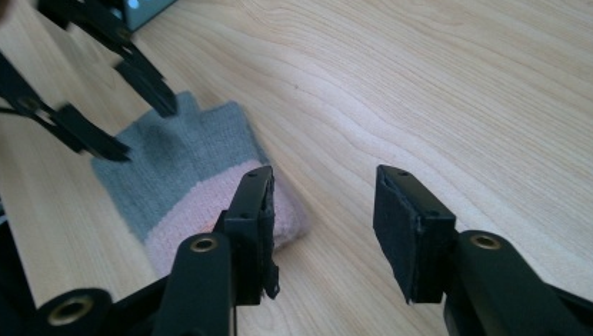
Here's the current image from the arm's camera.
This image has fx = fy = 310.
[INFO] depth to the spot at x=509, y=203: 6.7 inches
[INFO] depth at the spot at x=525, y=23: 8.6 inches
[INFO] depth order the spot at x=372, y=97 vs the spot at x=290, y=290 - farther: The spot at x=372, y=97
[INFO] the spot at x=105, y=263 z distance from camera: 8.1 inches
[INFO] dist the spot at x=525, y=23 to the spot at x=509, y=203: 5.5 inches
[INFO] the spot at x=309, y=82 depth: 9.3 inches
